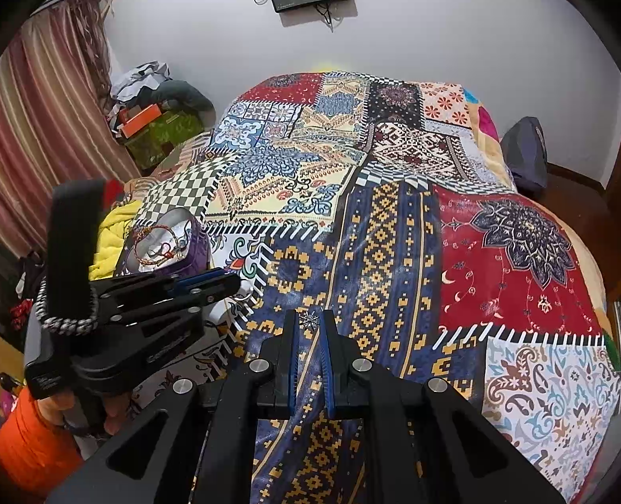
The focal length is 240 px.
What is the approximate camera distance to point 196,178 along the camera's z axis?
0.320m

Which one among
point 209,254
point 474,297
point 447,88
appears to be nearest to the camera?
point 474,297

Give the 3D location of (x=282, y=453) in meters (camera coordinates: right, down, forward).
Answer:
(-0.017, 0.131, 0.118)

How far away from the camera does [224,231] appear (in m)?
0.261

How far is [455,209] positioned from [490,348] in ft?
0.436

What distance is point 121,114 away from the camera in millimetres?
1101

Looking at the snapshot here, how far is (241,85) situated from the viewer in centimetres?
128.3

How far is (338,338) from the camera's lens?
0.094 metres

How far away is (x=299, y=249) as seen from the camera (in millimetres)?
215

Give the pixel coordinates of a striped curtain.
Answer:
(47, 115)

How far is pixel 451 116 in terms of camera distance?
0.466 meters

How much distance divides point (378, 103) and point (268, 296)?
54.4 centimetres

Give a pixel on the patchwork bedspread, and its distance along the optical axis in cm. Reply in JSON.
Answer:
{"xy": [511, 254], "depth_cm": 13.5}

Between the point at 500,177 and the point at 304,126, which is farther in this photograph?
the point at 304,126

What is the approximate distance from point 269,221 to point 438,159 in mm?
374

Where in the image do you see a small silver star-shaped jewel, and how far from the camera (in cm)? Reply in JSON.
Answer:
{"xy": [309, 321], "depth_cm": 18.7}

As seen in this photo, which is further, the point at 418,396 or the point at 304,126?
the point at 304,126

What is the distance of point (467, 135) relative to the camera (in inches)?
17.66

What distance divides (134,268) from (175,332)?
0.536 feet

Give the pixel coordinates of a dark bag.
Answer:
(527, 155)

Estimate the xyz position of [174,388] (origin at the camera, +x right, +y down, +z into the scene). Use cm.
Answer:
(-4.3, 4.4, 6.1)
